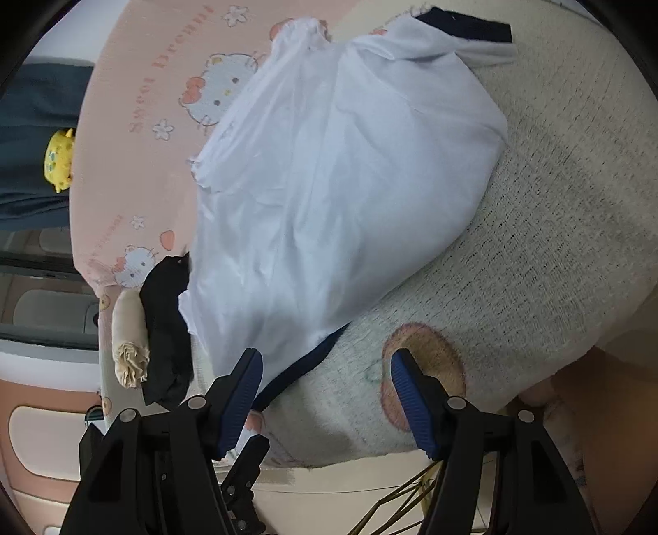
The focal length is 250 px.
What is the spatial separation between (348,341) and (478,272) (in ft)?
0.283

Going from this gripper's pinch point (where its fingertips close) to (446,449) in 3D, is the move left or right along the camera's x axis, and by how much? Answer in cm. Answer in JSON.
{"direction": "right", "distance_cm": 3.4}

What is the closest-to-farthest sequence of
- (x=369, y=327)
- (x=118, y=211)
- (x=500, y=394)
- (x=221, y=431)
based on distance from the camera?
(x=221, y=431)
(x=500, y=394)
(x=369, y=327)
(x=118, y=211)

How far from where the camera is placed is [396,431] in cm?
12.3

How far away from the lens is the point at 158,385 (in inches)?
15.26

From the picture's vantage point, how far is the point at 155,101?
35.3cm

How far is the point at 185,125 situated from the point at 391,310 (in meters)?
0.568

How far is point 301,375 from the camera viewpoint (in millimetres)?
180

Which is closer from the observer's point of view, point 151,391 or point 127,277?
point 151,391

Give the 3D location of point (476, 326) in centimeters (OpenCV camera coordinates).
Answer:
(6.6, 1.9, 9.9)

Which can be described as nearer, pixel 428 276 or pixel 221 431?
pixel 221 431

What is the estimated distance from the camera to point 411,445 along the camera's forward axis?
0.384ft

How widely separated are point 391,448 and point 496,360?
8.3cm

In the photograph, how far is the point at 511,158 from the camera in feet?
0.281

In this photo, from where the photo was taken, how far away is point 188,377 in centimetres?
38.7

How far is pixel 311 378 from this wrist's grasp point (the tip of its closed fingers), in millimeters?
57

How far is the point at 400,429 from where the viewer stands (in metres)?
0.121

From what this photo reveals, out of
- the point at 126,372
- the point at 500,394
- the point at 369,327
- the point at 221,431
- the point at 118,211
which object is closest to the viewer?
the point at 221,431

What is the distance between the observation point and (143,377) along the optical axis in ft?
1.280

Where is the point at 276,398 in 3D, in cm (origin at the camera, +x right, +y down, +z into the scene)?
(-4.5, 10.1, 20.4)

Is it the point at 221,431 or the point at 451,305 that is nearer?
the point at 221,431

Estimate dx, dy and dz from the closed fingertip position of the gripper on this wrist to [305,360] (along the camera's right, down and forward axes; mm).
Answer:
(-17, 18, 43)

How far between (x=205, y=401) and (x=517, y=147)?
16.8 cm

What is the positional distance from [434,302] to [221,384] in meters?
0.101

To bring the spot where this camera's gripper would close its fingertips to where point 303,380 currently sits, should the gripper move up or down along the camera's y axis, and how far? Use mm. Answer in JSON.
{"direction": "down", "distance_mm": 36}

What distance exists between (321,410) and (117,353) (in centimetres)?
42.6

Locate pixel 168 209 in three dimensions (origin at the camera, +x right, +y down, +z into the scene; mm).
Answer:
(-404, -186, 534)
